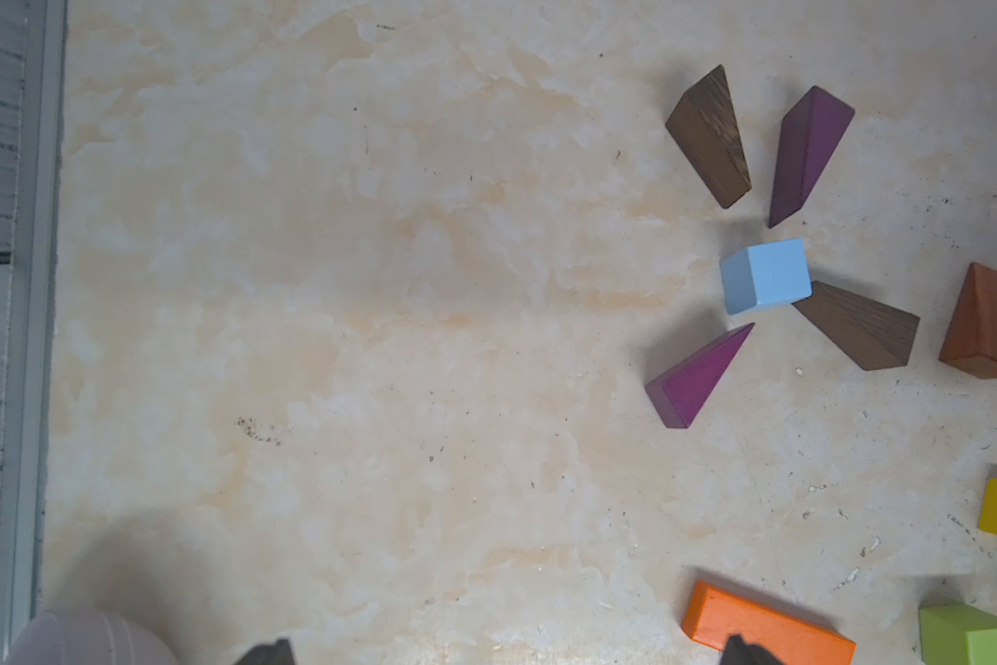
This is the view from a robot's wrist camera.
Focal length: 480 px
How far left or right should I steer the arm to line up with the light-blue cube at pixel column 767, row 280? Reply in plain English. 14.3 cm to the right to line up with the light-blue cube at pixel column 767, row 280.
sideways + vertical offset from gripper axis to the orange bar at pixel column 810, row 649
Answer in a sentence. The sideways and vertical offset from the gripper's axis to the orange bar at pixel column 810, row 649 is 17.1 cm to the right and 14.4 cm down.
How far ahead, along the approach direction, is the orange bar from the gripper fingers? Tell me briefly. 10.8 cm from the fingertips.
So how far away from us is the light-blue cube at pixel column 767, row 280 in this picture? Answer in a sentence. It's roughly 24.8 cm from the lens.
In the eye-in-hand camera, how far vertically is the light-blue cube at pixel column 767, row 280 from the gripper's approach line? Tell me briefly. Looks like 2.4 cm up.
